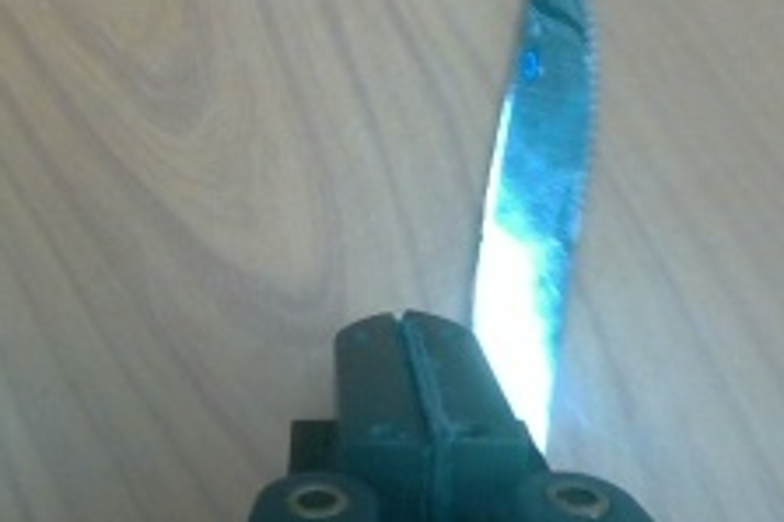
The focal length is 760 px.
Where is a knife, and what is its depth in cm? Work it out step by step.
Position in the image: (547, 113)
Endpoints: (492, 179), (582, 192)
Size in pixels = √((582 - 492)² + (192 - 179)²) = 91 px
Physical size ≈ 1.5 cm
Distance = focal length × physical size / size in pixels = 760 × 1.5 / 91 = 12.5 cm
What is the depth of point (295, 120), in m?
0.133
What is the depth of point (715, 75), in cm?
12.9
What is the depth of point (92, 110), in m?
0.136
